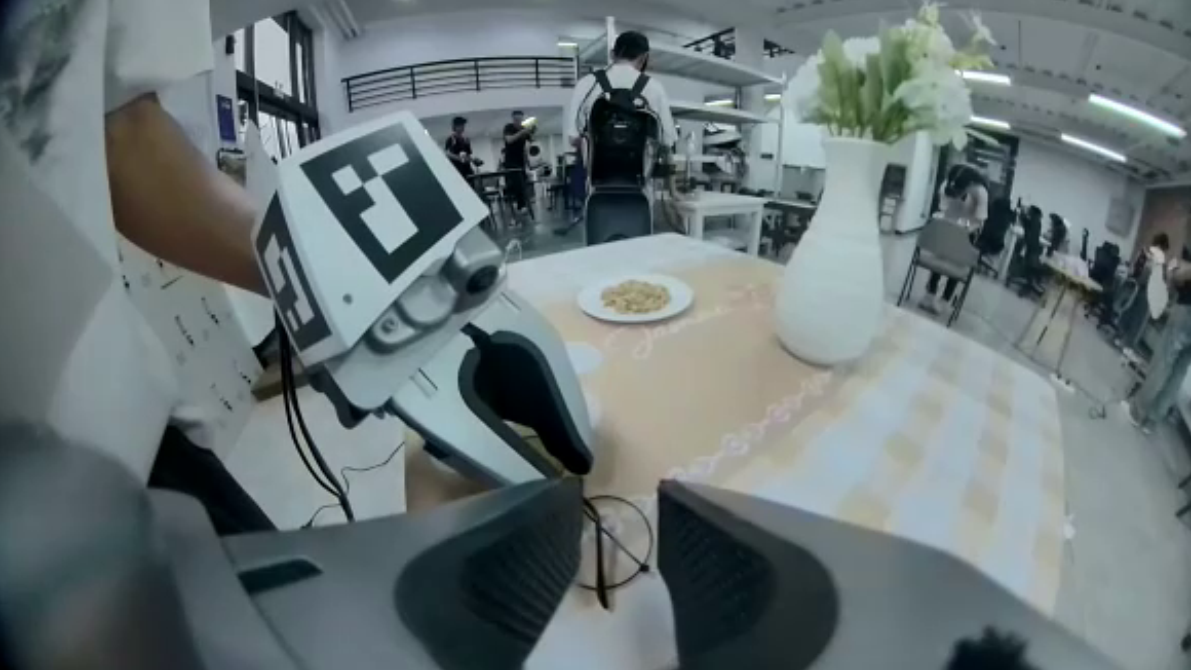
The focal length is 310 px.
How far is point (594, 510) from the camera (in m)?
0.17
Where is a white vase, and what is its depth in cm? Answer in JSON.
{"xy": [832, 286], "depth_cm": 23.5}
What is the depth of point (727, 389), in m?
0.26
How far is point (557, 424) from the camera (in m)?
0.17
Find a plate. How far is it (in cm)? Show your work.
Location: (682, 296)
Opposite edges: (578, 299), (693, 299)
Apparent size = 693 - 578 = 115 px
True size ~ 15.4 cm
Depth = focal length * true size / apparent size = 310 * 15.4 / 115 = 41.5 cm
